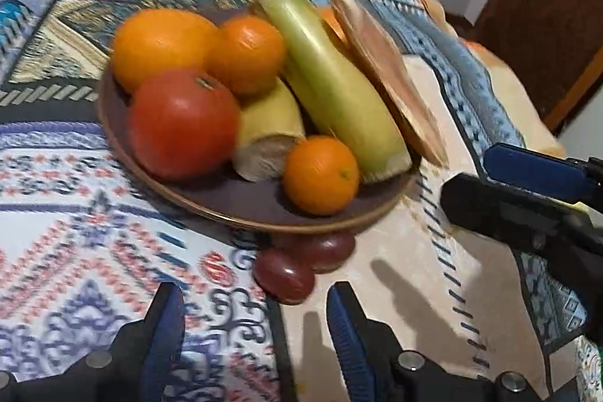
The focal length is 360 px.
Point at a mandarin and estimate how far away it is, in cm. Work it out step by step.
Location: (321, 173)
Edges: (287, 154), (354, 198)
Apparent size = √((354 − 287)² + (198 − 154)²) = 80 px
Actual size ≈ 3.4 cm
Distance from the camera = focal length × actual size ÷ apparent size = 360 × 3.4 ÷ 80 = 15.3 cm
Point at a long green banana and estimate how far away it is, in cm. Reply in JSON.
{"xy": [333, 79], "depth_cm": 15.7}
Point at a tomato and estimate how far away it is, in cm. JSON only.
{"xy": [183, 123], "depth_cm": 13.1}
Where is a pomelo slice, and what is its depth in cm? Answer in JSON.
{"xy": [391, 74], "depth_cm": 16.1}
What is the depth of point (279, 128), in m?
0.155
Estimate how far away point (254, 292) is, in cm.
15.0
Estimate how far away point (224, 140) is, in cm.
14.2
